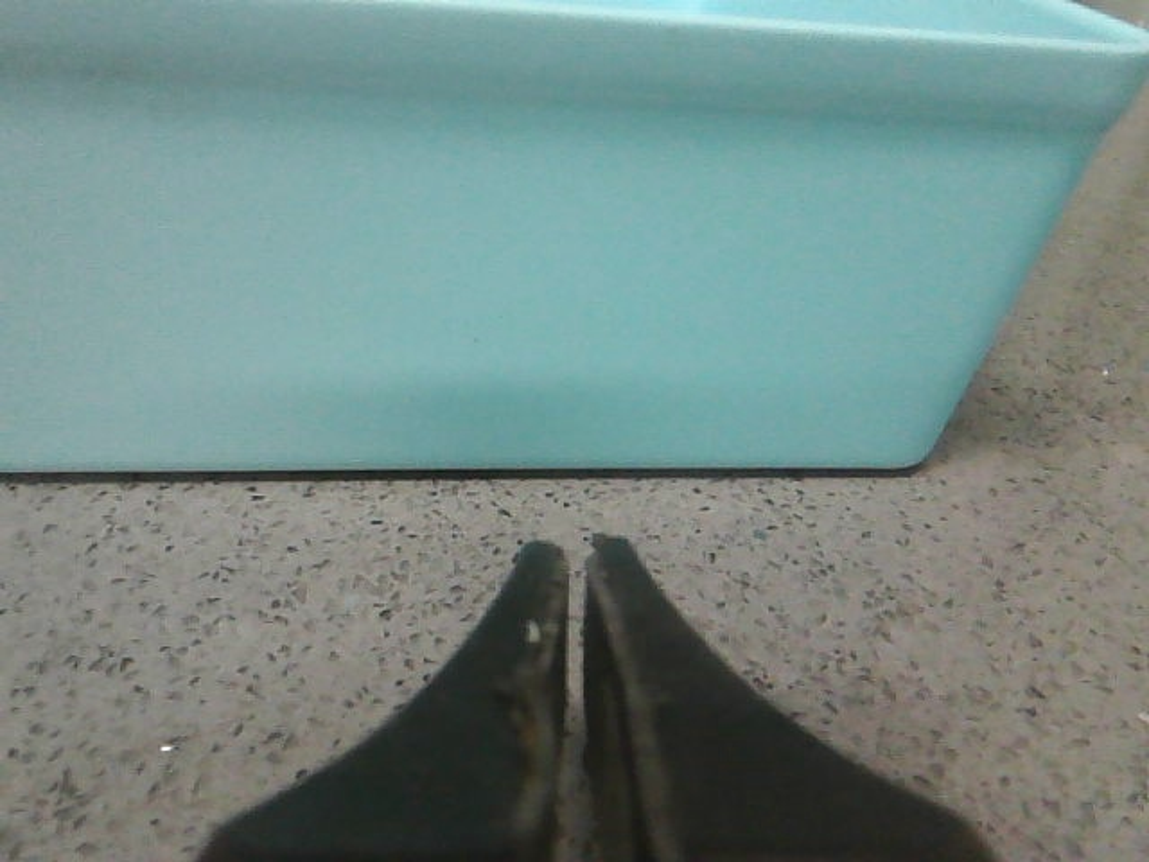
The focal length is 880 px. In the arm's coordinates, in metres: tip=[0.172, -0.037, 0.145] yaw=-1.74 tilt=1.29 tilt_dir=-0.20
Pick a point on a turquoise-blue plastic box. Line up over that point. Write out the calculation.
Turquoise-blue plastic box: pixel (325, 234)
Spot straight below the gripper: (533, 812)
Offset right in the image ≈ -0.046 m
Offset up in the image ≈ 0.070 m
Image right, in the arm's axes = (cos(yaw), sin(yaw)) = (cos(-1.74), sin(-1.74)) = (-0.168, -0.986)
Image up, in the arm's axes = (-sin(yaw), cos(yaw)) = (0.986, -0.168)
Move = offset right * image right + offset up * image up = -0.046 * (-0.168, -0.986) + 0.070 * (0.986, -0.168) = (0.077, 0.034) m
New position = tip + move = (0.172, -0.037) + (0.077, 0.034) = (0.249, -0.003) m
Distance to move = sqrt(0.077^2 + 0.034^2) = 0.084 m
Lined up before the move (within 0.02 m)? 0.084 >= 0.02, so no
